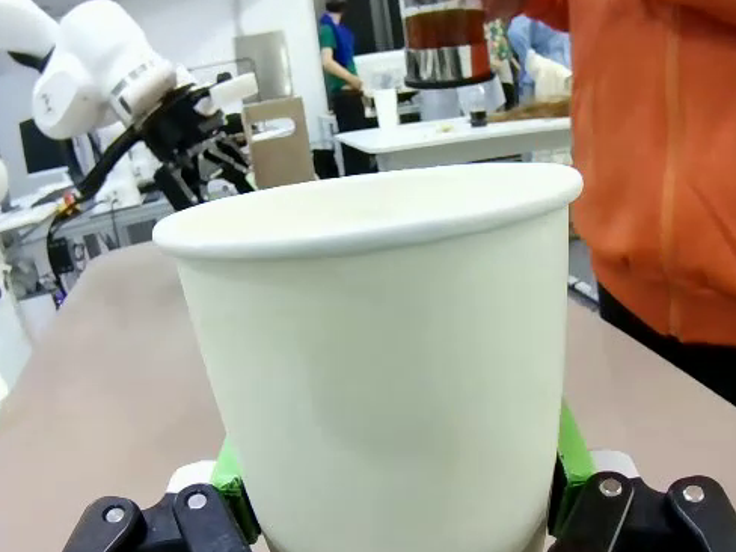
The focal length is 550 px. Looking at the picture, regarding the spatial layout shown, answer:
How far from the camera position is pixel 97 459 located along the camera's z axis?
1.267 feet

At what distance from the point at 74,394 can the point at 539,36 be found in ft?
9.791

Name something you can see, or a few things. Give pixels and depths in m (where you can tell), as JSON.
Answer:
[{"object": "cup", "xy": [379, 380], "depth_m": 0.076}, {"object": "carafe", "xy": [442, 8]}]

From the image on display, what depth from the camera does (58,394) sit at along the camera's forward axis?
0.492m

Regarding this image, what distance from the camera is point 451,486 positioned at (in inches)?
3.32

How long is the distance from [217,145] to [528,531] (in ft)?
2.151

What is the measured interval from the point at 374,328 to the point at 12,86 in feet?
23.226

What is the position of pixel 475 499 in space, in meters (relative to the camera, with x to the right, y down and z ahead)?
(0.018, 0.038, 0.087)

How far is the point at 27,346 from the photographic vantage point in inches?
31.62

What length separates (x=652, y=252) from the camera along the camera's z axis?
0.461 m

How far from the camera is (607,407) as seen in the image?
1.202 feet

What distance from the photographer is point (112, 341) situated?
0.600 meters

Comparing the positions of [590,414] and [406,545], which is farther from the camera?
[590,414]

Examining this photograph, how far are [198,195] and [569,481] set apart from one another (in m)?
0.567

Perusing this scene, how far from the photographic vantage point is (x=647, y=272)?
0.480 m

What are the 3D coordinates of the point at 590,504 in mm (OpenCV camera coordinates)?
(42, 43, 91)

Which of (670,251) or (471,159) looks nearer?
(670,251)

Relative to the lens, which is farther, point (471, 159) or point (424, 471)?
point (471, 159)
